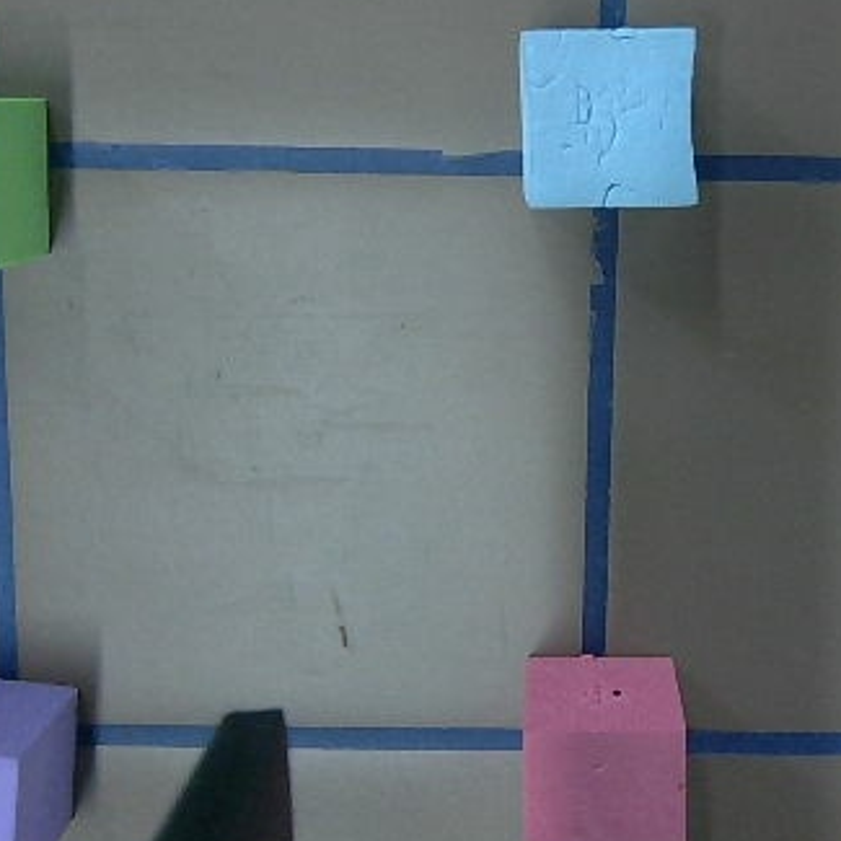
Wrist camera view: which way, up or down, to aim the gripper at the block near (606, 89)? up
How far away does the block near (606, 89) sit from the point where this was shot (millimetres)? 394
